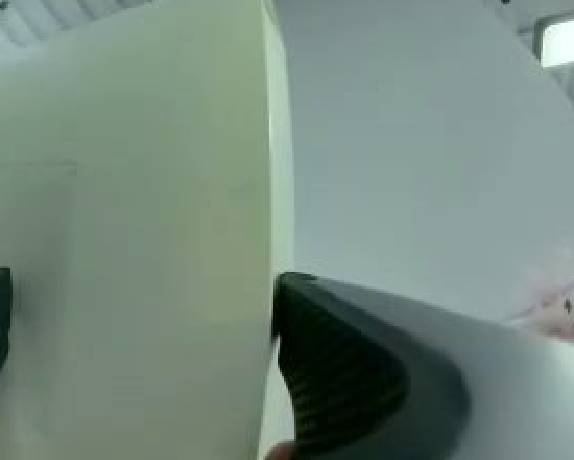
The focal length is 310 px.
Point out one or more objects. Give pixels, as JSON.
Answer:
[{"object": "box", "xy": [134, 327]}]

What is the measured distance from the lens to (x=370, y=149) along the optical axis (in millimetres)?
560

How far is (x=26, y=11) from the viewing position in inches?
50.37

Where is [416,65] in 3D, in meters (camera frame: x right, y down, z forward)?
(0.283, -0.301, 0.618)

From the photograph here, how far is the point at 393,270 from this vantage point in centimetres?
45.1

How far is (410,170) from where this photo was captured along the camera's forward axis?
1.695 ft

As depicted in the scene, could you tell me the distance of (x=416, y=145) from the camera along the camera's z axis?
0.53 m

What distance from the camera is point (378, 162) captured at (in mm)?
541

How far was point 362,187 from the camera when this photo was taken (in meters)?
0.53

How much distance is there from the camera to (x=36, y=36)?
146.4 centimetres
